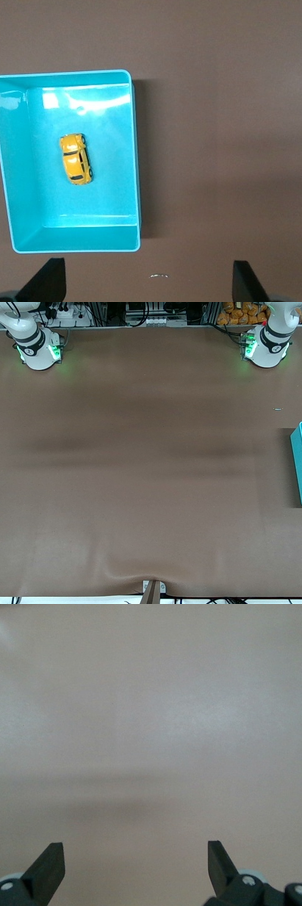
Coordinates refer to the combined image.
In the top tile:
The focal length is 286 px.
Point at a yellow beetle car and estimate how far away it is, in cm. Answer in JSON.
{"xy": [76, 159], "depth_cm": 56.6}
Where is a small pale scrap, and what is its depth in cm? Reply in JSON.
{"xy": [159, 275], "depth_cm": 64.0}
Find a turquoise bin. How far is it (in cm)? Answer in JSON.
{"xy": [16, 210], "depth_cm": 53.8}
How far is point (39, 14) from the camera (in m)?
0.55
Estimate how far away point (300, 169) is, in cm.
58.9
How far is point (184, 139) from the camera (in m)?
0.58
